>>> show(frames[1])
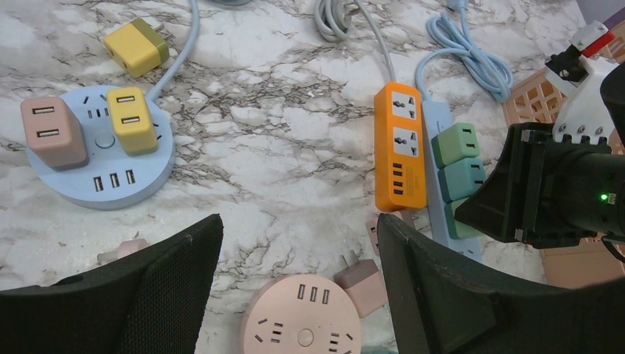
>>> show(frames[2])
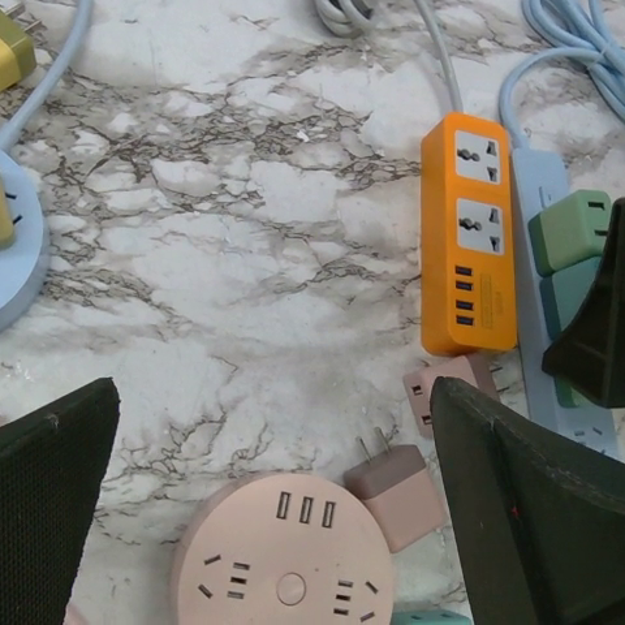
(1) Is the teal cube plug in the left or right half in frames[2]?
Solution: Right
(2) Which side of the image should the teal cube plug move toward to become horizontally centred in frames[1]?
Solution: Left
